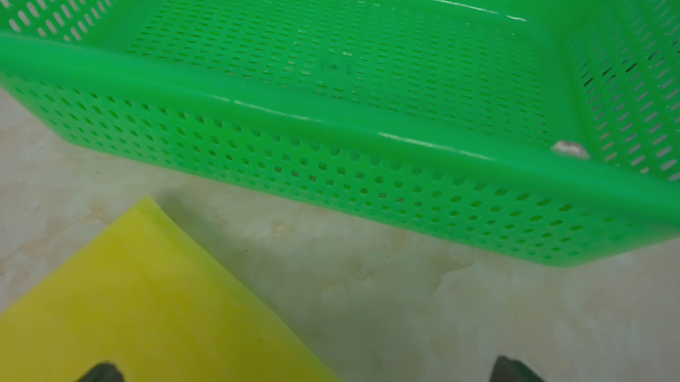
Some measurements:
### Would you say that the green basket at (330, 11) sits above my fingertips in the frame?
Yes

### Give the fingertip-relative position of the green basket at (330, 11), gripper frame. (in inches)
Right by 0.5 inches; up by 1.7 inches; forward by 9.2 inches

